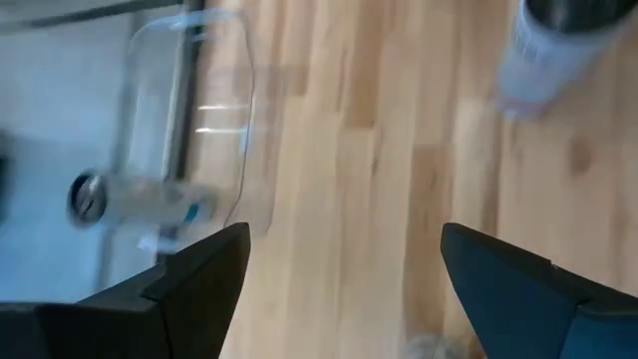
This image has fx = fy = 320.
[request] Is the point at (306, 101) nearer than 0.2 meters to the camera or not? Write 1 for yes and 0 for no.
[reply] 0
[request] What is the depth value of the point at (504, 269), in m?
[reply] It's about 0.076 meters away.
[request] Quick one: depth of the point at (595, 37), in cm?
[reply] 17.9 centimeters, roughly.
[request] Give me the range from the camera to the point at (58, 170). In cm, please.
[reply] Its depth is about 60.0 centimeters.
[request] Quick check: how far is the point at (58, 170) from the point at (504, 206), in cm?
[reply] About 73.4 centimeters.
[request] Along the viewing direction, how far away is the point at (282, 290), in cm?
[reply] It's about 39.6 centimeters away.
